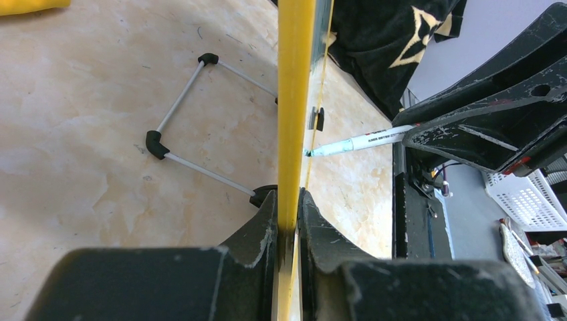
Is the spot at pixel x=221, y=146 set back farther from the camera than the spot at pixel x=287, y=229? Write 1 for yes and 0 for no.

1

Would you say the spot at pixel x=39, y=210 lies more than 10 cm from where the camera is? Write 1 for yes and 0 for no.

1

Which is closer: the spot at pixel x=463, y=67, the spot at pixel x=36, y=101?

spot at pixel x=36, y=101

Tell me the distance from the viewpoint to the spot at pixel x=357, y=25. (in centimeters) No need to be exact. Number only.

53

